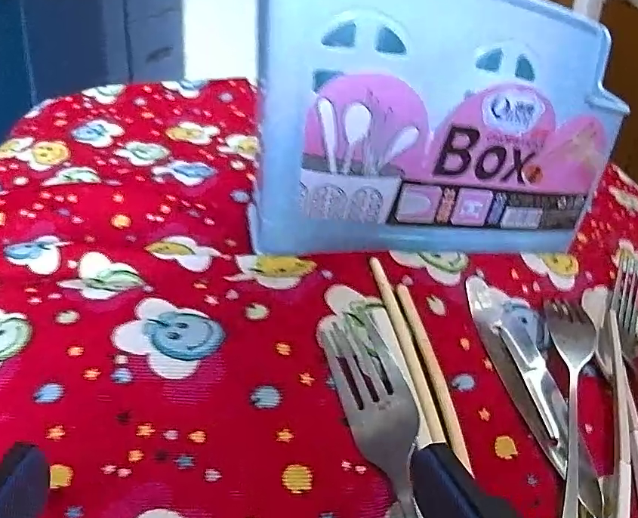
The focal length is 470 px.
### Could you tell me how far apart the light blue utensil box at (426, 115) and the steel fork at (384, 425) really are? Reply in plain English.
Somewhere around 12 cm.

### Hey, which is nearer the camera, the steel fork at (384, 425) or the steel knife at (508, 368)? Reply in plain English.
The steel fork, I think.

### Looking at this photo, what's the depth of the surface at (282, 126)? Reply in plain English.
Depth: 18 cm.

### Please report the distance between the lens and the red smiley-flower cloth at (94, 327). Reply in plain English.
16 cm, roughly.

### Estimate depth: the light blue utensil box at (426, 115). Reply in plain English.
18 cm from the camera.

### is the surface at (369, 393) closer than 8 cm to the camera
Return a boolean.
false

